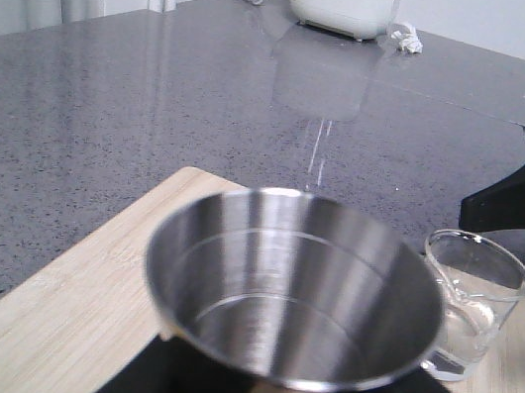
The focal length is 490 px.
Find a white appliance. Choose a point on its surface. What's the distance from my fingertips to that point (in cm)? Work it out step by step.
Where the fingertips would meet: pixel (272, 333), depth ~ 11.6 cm
White appliance: pixel (356, 7), depth ~ 93.3 cm
Ahead = object depth - fingertip depth = 93.3 - 11.6 = 81.7 cm
Right of the fingertips ~ 15.6 cm
Down from the fingertips ~ -38.9 cm
Total distance = sqrt(ahead**2 + right**2 + down**2) = sqrt(81.7**2 + 15.6**2 + (-38.9)**2) = 91.8 cm
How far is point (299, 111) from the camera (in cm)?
57.4
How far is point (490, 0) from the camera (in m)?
1.165
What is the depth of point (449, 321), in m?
0.242
